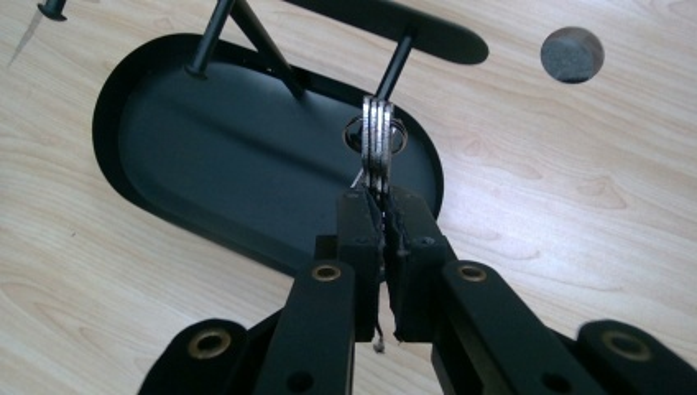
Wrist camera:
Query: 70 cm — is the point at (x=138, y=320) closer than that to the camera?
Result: Yes.
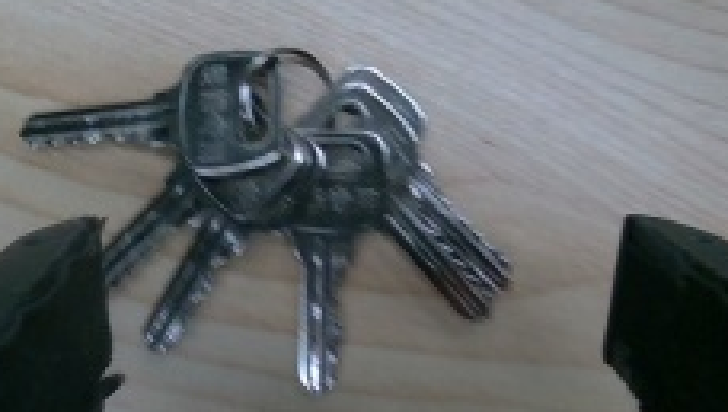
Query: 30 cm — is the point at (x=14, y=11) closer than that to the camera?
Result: Yes.
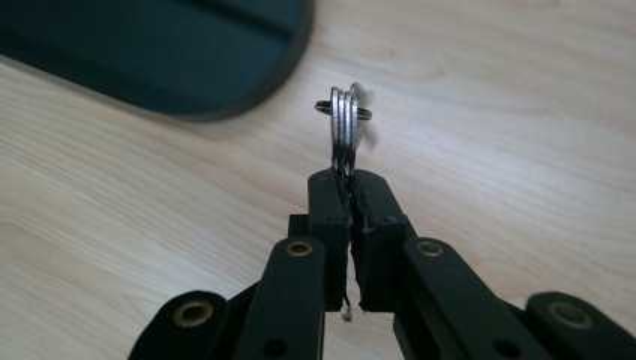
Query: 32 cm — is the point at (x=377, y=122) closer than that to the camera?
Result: Yes.
